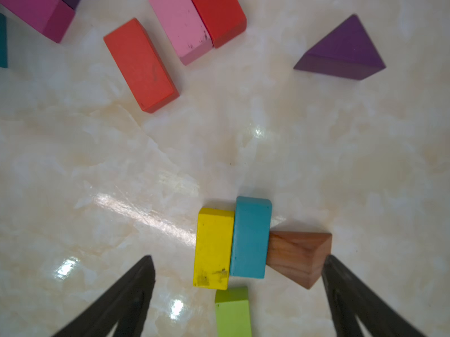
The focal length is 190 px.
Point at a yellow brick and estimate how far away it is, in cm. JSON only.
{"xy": [214, 248], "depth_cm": 16.1}
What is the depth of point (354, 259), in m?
0.18
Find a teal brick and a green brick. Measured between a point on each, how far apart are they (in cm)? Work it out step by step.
Teal brick: pixel (250, 236), depth ~ 16.0 cm
Green brick: pixel (233, 312), depth ~ 16.5 cm
Offset in the image plane ~ 6.6 cm
Depth offset = 16.5 - 16.0 = 0.5 cm
Distance = sqrt(offset in the image plane**2 + depth offset**2) = sqrt(6.6**2 + 0.5**2) = 6.6 cm
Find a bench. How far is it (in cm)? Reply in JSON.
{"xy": [383, 175], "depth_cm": 17.1}
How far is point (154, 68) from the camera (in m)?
0.15
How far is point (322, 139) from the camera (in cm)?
16.8
